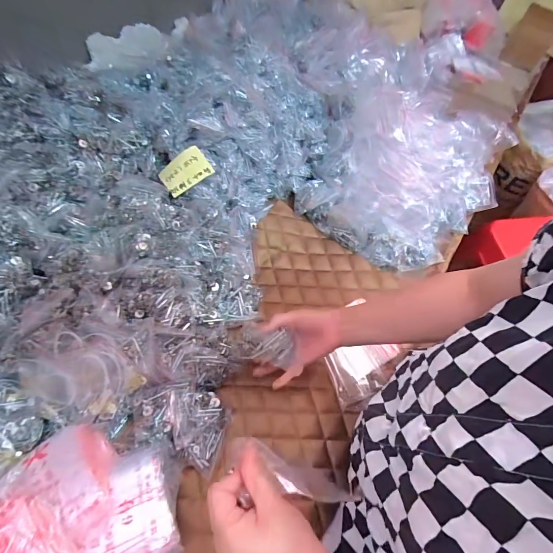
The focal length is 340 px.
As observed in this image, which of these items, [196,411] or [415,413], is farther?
[196,411]

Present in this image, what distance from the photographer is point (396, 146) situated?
0.78m

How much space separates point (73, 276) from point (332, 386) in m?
0.46

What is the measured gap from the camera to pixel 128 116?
2.287 ft

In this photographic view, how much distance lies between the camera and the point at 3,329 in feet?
1.71

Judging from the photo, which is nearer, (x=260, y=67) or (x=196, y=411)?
(x=196, y=411)

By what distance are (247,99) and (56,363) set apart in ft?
1.90

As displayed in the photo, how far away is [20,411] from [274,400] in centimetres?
37.3

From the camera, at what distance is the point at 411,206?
27.58 inches

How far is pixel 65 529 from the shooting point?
383 mm

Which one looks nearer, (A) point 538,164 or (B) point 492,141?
(B) point 492,141

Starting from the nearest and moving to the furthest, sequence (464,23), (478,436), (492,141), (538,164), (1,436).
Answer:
1. (478,436)
2. (1,436)
3. (492,141)
4. (464,23)
5. (538,164)

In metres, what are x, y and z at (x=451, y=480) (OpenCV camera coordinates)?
(0.117, 0.136, 0.227)

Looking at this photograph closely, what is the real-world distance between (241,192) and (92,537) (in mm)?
592

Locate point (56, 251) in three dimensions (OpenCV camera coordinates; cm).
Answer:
(-37.8, -4.3, 58.5)

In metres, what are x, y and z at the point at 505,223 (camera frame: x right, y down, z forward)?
(0.802, -0.186, 1.186)

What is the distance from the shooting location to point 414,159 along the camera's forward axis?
0.77m

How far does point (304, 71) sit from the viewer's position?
84.1 cm

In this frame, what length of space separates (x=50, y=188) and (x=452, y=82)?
1.26 meters

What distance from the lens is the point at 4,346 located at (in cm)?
50.8

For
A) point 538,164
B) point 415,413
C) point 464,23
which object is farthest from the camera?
point 538,164

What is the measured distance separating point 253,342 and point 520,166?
4.832 feet

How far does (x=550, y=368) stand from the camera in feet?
0.68
